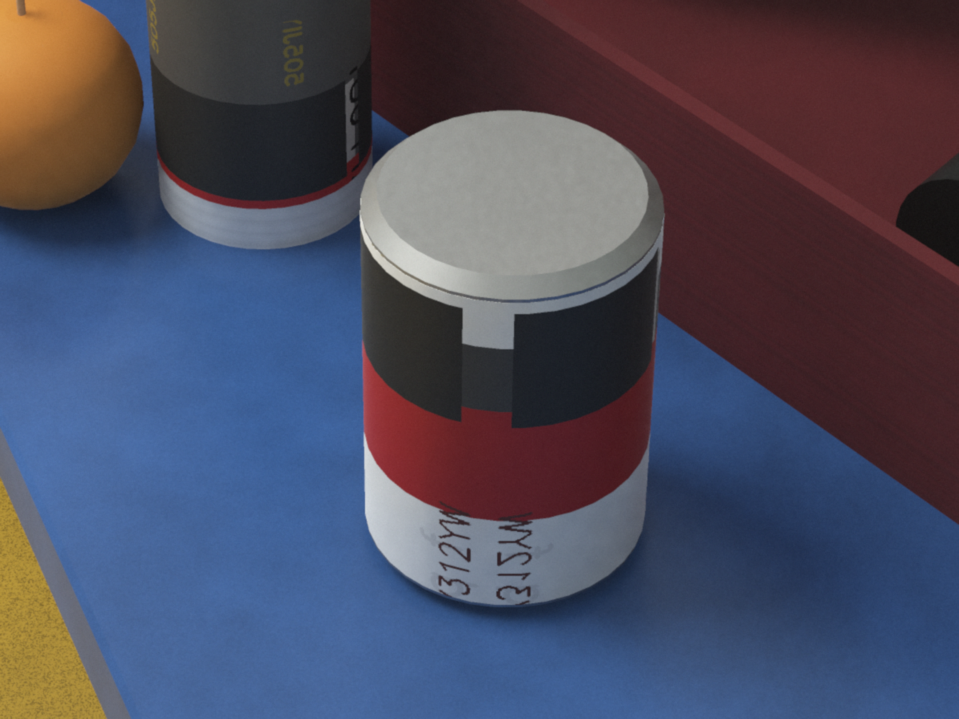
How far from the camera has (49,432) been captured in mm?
826

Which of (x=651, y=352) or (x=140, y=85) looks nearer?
(x=651, y=352)

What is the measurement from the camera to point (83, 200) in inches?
35.65

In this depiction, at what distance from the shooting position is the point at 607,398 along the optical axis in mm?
736

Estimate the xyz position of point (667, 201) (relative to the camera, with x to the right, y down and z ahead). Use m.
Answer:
(0.053, -0.044, 0.841)

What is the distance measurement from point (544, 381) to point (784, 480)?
0.385 ft

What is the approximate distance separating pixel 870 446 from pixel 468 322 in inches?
6.12

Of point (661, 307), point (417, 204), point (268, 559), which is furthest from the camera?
point (661, 307)

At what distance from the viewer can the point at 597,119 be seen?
2.790 ft

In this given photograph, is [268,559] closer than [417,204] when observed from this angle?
No

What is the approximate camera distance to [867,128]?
3.061ft

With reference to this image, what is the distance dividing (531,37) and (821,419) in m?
0.14

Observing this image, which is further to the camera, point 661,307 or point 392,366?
point 661,307

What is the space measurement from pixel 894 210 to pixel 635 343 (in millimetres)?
192

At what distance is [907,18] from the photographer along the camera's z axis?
0.98m

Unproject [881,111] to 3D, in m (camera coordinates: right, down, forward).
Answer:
(0.126, -0.077, 0.940)

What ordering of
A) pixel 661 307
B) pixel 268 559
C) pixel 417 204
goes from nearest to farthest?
1. pixel 417 204
2. pixel 268 559
3. pixel 661 307

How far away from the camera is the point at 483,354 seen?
0.72 m

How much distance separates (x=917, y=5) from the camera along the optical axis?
0.98 metres

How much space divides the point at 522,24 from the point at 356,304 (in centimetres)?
9.4

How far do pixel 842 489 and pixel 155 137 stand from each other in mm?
252

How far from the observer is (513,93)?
877mm

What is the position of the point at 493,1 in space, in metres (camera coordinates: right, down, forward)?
(0.004, -0.103, 0.865)
